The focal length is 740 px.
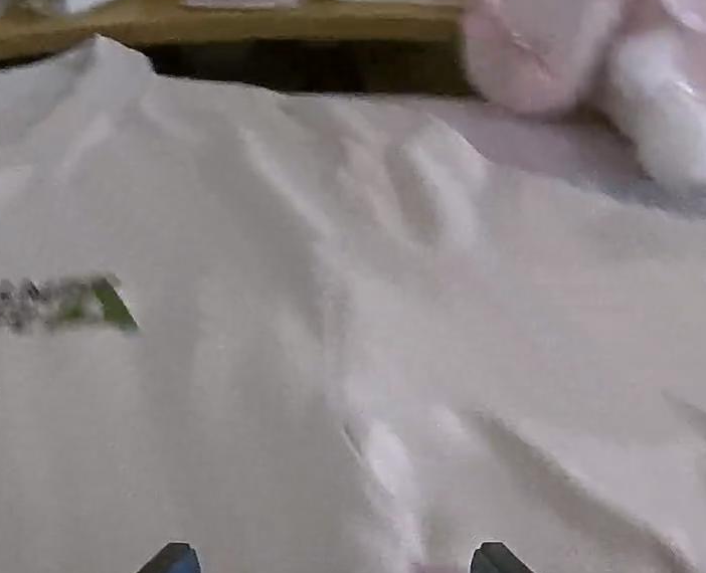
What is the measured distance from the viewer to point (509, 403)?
23.7 cm

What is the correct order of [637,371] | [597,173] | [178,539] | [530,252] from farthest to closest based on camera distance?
1. [597,173]
2. [530,252]
3. [637,371]
4. [178,539]

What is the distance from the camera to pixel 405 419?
231 millimetres

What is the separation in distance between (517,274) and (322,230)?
7.8cm

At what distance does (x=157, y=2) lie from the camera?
40.1cm

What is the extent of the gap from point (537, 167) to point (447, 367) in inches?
5.42

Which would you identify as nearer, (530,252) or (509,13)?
(530,252)

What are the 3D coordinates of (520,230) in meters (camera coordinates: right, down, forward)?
(0.069, -0.024, 0.306)

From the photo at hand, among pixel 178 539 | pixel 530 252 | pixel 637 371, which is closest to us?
pixel 178 539

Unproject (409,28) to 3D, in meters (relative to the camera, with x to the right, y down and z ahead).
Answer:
(0.031, -0.139, 0.387)

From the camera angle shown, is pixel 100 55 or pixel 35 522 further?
pixel 100 55

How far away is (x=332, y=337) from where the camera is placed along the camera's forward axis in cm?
25.6

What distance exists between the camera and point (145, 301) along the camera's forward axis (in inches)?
10.34

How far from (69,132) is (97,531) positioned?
219 mm

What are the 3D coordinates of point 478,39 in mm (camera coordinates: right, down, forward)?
(64, -128, 369)

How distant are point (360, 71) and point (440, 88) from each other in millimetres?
47

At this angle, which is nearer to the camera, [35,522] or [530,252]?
[35,522]

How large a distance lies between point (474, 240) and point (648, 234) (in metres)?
0.080

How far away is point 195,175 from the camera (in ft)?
1.043

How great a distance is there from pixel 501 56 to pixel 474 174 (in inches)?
2.86

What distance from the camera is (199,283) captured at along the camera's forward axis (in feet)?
0.884

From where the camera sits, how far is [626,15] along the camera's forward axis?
0.315 metres

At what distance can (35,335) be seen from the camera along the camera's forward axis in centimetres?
24.9
